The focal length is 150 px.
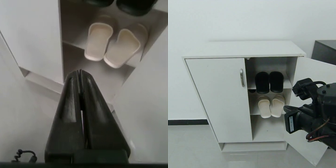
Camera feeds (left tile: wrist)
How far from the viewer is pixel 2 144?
2.616 feet

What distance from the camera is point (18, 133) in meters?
0.83

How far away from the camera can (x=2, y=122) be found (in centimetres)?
84.8

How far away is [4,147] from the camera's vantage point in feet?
2.60
